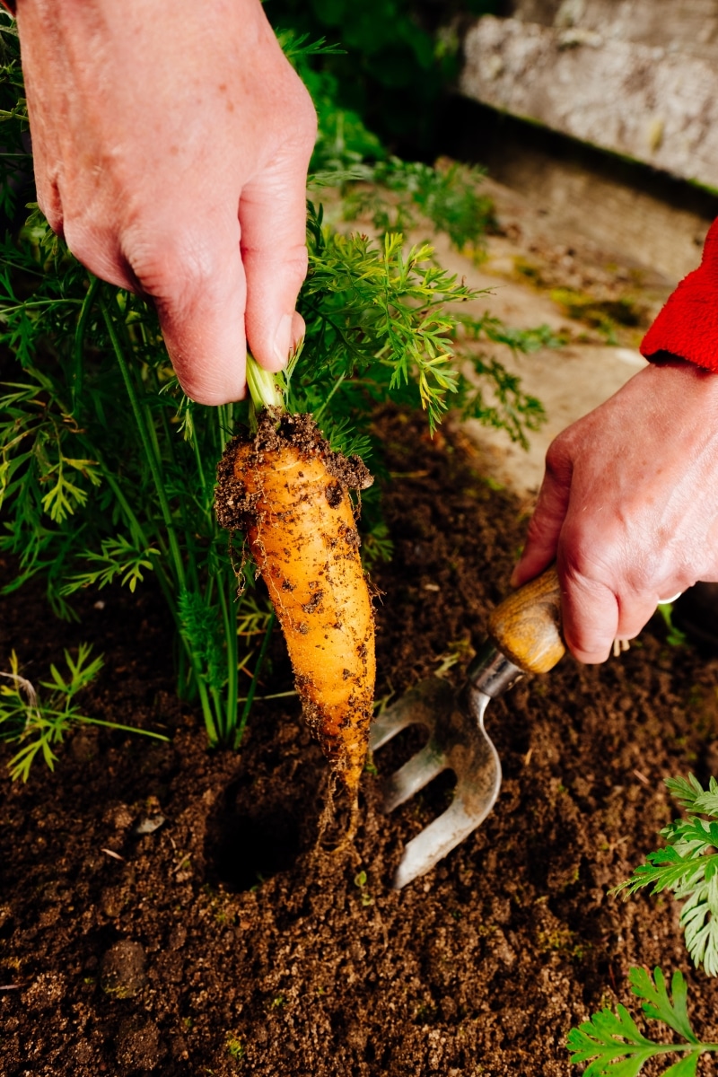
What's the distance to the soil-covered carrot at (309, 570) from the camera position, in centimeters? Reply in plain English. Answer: The distance between the camera and the soil-covered carrot at (309, 570) comes out to 32.6 cm.
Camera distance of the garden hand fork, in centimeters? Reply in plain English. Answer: The camera is separated from the garden hand fork by 39.4 cm.
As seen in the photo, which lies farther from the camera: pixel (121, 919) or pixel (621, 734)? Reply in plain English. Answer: Of pixel (121, 919) and pixel (621, 734), the camera is farther from pixel (621, 734).
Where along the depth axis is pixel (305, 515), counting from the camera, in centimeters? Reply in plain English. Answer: The camera is separated from pixel (305, 515) by 31.5 cm.
